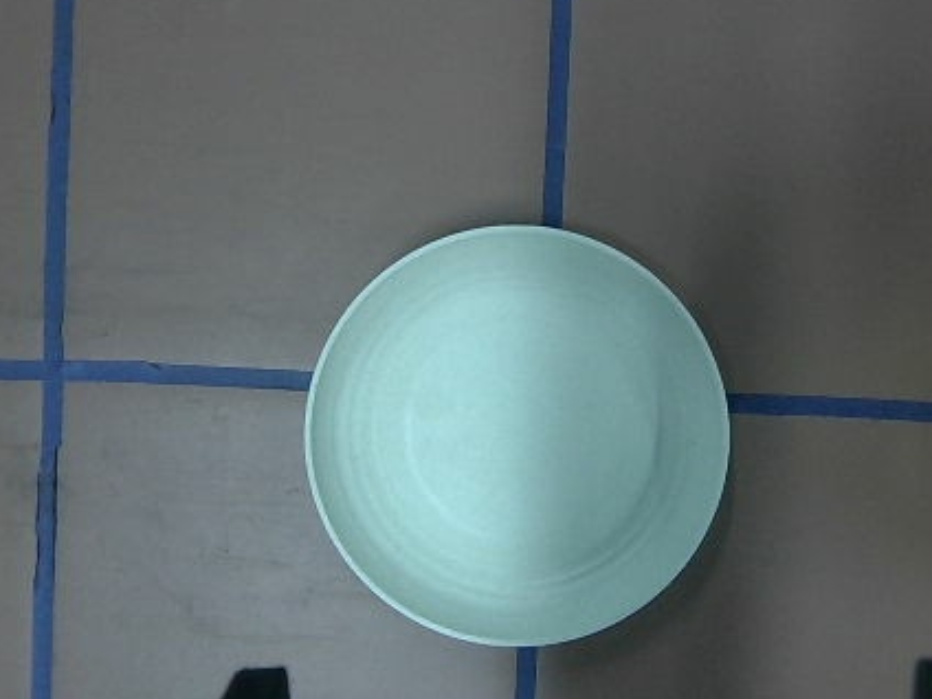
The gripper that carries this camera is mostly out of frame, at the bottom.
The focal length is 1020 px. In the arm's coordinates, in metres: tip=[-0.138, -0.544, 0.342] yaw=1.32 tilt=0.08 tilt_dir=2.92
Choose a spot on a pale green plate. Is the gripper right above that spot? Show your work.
Pale green plate: pixel (517, 423)
Where the gripper would land: (543, 420)
Gap right in the picture ≈ -0.013 m
Gap up in the picture ≈ -0.001 m
Picture right, in the arm's axes = (cos(yaw), sin(yaw)) = (cos(1.32), sin(1.32)) = (0.248, 0.969)
Picture up, in the arm's axes = (-sin(yaw), cos(yaw)) = (-0.969, 0.248)
Move = gap right × picture right + gap up × picture up = -0.013 × (0.248, 0.969) + (-0.001) × (-0.969, 0.248) = (-0.002, -0.013) m
Goal = tip + move = (-0.138, -0.544) + (-0.002, -0.013) = (-0.140, -0.557) m
Distance to move = √((-0.002)² + (-0.013)²) = 0.013 m
Lined up (within 0.02 m)? 0.013 < 0.02, so yes
